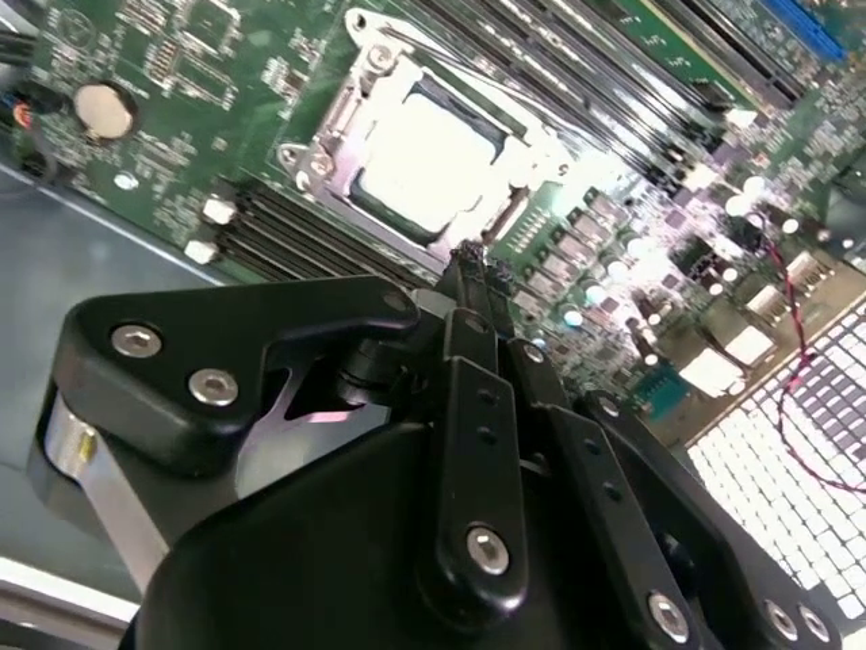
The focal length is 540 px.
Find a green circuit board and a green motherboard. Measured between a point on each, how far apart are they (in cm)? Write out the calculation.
Green circuit board: at (233, 80), depth ≈ 20.0 cm
Green motherboard: at (617, 145), depth ≈ 20.9 cm
Gap in the image plane ≈ 14.9 cm
Depth gap = 20.9 − 20.0 = 0.9 cm
Straight-line distance = √(gap in the image plane² + depth gap²) = √(14.9² + 0.9²) = 14.9 cm
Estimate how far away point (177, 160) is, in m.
0.21
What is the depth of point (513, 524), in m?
0.07
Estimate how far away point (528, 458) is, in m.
0.10
